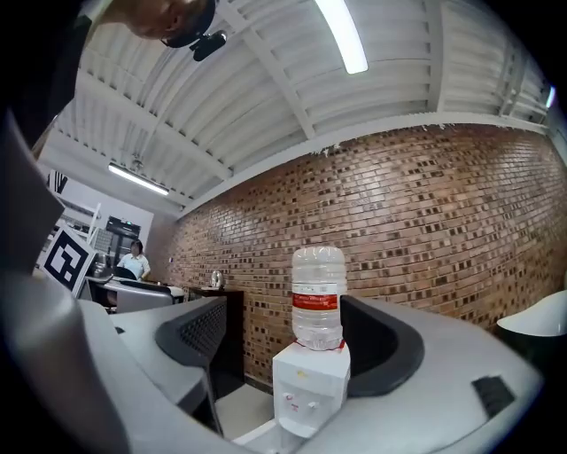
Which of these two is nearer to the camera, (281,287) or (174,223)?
(281,287)

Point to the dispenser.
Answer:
(310,386)

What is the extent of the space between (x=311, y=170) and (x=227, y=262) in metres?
1.39

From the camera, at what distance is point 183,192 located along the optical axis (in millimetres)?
2609

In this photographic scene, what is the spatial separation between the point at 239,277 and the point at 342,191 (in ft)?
4.29

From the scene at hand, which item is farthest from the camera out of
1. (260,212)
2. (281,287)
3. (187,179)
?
(187,179)

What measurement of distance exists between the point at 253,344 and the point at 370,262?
1258 mm

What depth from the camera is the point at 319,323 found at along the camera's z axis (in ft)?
1.39

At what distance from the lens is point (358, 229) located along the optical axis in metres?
0.92

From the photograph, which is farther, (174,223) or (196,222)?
(174,223)

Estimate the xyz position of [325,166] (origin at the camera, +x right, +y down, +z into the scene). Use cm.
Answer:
(40.1, -62.0, 121.1)

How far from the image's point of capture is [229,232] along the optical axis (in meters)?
1.61

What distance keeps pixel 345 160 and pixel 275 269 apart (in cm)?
119.5

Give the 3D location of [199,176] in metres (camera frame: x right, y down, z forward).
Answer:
(-1.613, -1.013, 2.189)

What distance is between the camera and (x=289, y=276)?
1074mm

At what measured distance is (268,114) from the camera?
4.241ft

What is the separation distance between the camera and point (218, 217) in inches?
73.01

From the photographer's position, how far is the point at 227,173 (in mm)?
2091
